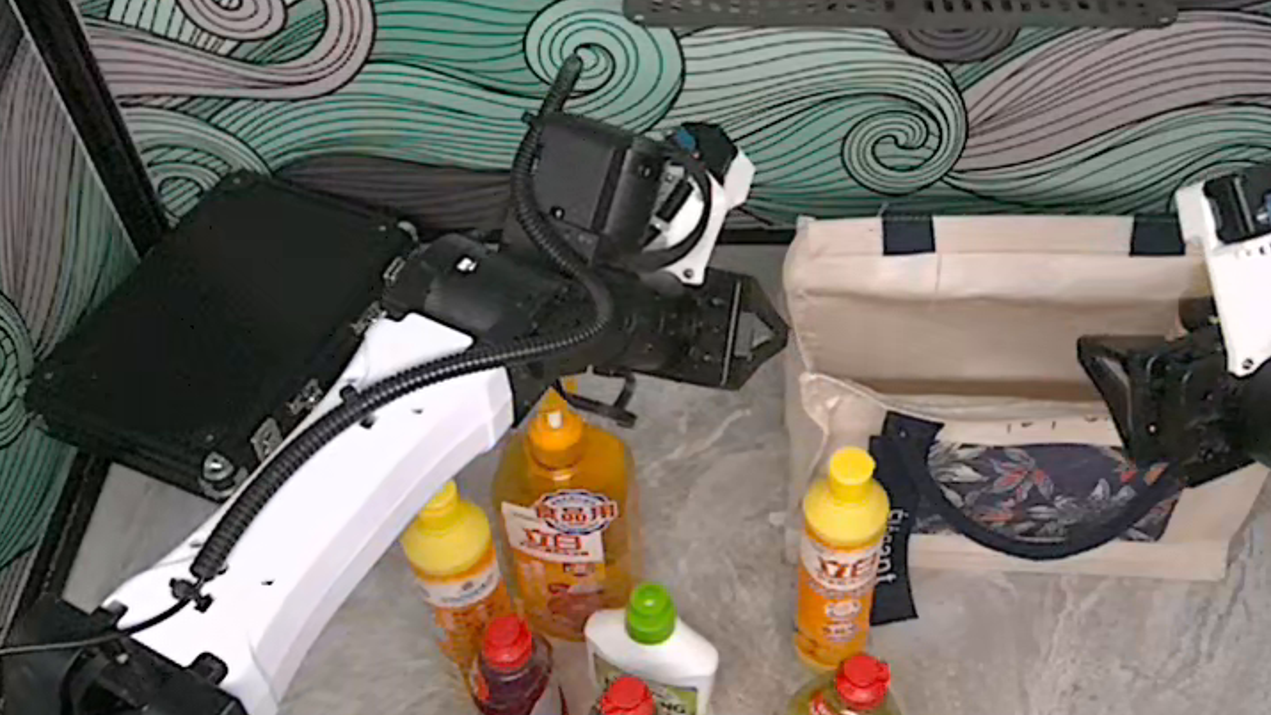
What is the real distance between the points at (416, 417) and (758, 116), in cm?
71.3
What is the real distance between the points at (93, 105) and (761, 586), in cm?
71.0
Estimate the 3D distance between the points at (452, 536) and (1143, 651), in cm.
52.6
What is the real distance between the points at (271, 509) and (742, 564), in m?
0.556
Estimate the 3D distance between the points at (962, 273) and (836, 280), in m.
0.098
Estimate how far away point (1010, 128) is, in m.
1.194
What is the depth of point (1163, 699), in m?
0.938
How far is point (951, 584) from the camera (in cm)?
99.1
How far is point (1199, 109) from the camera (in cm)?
117.0
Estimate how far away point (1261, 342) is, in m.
0.600
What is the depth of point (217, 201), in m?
1.203
